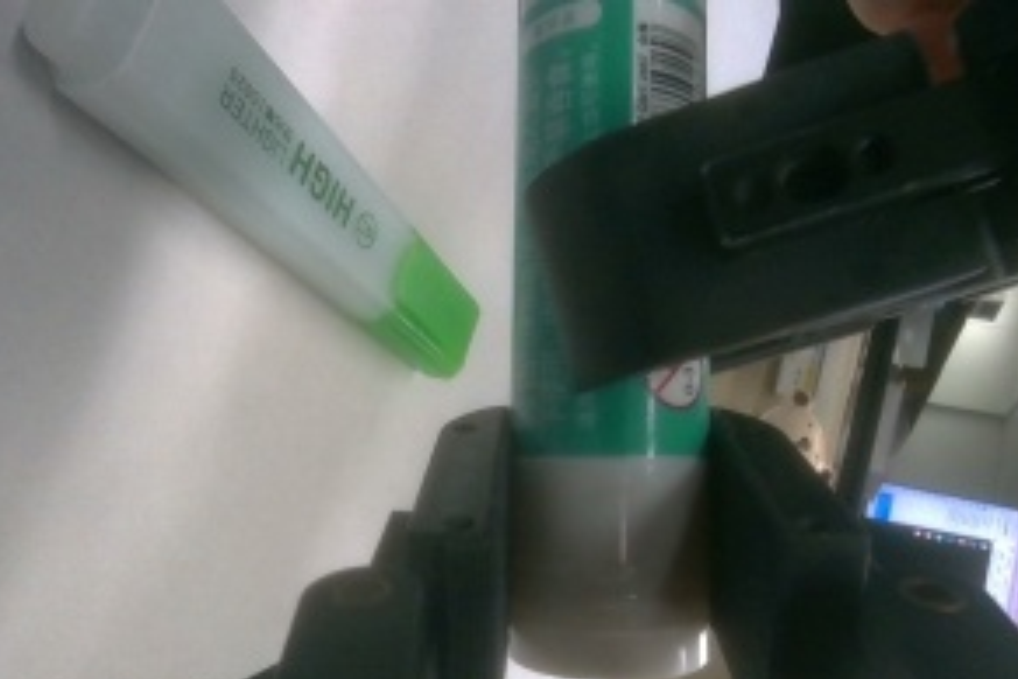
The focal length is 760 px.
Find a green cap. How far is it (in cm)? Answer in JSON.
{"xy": [428, 323], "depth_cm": 18.0}
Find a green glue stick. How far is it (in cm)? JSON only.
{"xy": [159, 61], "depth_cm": 10.2}
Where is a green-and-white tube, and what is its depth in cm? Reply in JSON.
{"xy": [606, 530], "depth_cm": 7.5}
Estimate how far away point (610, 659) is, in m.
0.075
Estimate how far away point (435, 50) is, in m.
0.184
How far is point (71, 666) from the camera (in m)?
0.124
